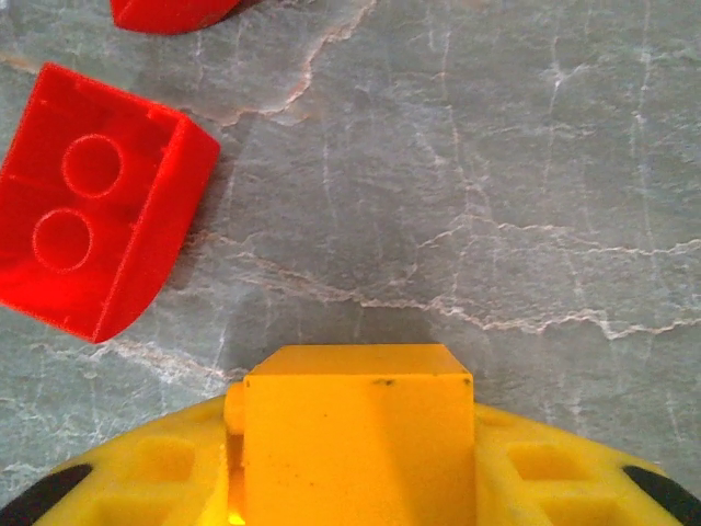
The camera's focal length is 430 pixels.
Depth to point (496, 29), please.
A. 89 cm
B. 43 cm
C. 21 cm
D. 10 cm

D

Give the depth of the red lego near (93, 241) relative to the camera.
A. 2 cm
B. 8 cm
C. 1 cm
D. 4 cm

B

Can you tell if point (380, 384) is closer to the camera than point (38, 332)?
A. No
B. Yes

B

Find the distance between the yellow-orange lego near (356, 438) and the camera.
A. 4 cm
B. 2 cm
C. 7 cm

C

Which is farther away in this picture, point (290, 495) or point (211, 332)?
A. point (211, 332)
B. point (290, 495)

A

How much distance separates the camera from point (445, 483)?
A. 7 cm
B. 14 cm

A

